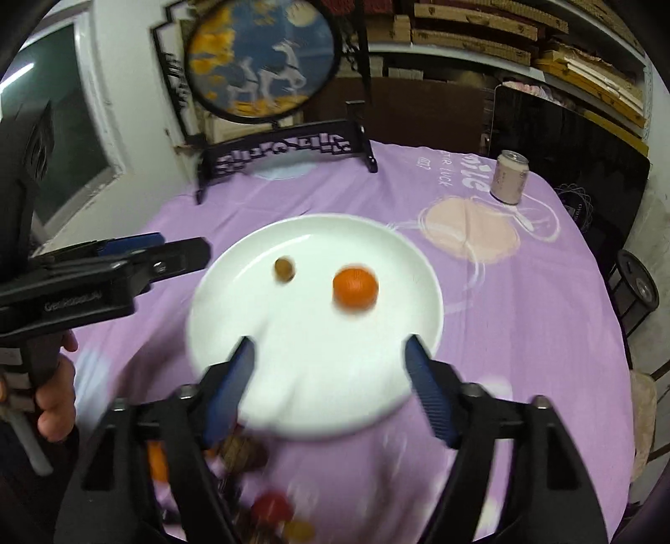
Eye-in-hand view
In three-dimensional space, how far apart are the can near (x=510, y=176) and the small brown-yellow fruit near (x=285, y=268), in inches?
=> 15.9
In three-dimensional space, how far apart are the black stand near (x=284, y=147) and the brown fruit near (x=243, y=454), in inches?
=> 21.3
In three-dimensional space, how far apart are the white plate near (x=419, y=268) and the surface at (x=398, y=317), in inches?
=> 2.2
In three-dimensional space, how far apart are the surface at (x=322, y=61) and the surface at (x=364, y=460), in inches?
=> 23.3
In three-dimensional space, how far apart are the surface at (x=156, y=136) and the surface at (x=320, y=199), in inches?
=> 48.9
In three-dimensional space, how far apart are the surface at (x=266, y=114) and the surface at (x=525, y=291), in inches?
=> 21.1
